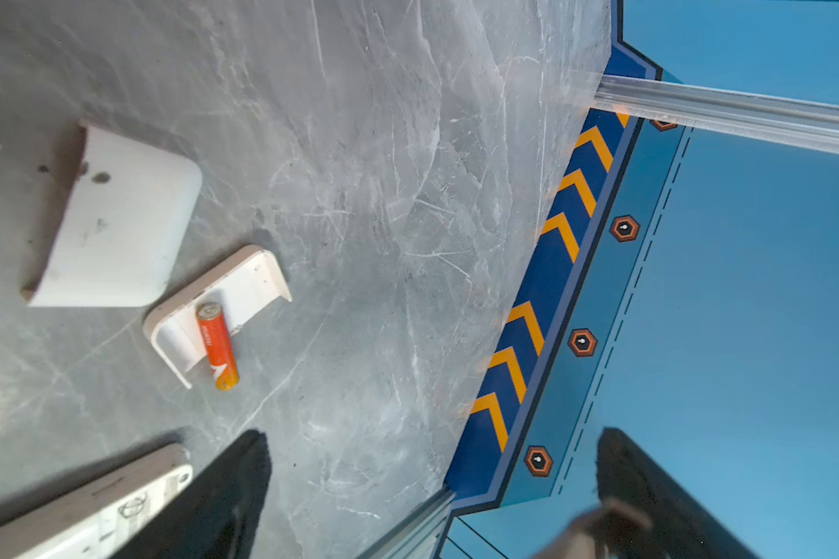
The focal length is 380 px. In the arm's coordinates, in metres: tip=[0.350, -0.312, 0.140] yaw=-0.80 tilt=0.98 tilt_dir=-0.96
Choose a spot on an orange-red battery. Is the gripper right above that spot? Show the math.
Orange-red battery: pixel (217, 344)
Spot straight below the gripper: (169, 266)
Offset right in the picture ≈ 0.001 m
Offset up in the picture ≈ -0.037 m
Picture right, in the arm's axes = (cos(yaw), sin(yaw)) = (cos(-0.80), sin(-0.80)) = (0.697, -0.717)
Picture up, in the arm's axes = (-sin(yaw), cos(yaw)) = (0.717, 0.697)
Move = offset right × picture right + offset up × picture up = 0.001 × (0.697, -0.717) + (-0.037) × (0.717, 0.697) = (-0.026, -0.027) m
Goal = tip + move = (0.350, -0.312) + (-0.026, -0.027) = (0.324, -0.339) m
Length of the move = √((-0.026)² + (-0.027)²) = 0.037 m
Lined up (within 0.02 m)? 0.037 ≥ 0.02, so no
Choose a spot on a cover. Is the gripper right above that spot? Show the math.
Cover: pixel (252, 278)
Spot straight below the gripper: (169, 266)
Offset right in the picture ≈ 0.027 m
Offset up in the picture ≈ -0.023 m
Picture right, in the arm's axes = (cos(yaw), sin(yaw)) = (cos(-0.80), sin(-0.80)) = (0.697, -0.717)
Picture up, in the arm's axes = (-sin(yaw), cos(yaw)) = (0.717, 0.697)
Move = offset right × picture right + offset up × picture up = 0.027 × (0.697, -0.717) + (-0.023) × (0.717, 0.697) = (0.002, -0.035) m
Goal = tip + move = (0.350, -0.312) + (0.002, -0.035) = (0.352, -0.347) m
Length of the move = √(0.002² + (-0.035)²) = 0.035 m
Lined up (within 0.02 m)? 0.035 ≥ 0.02, so no
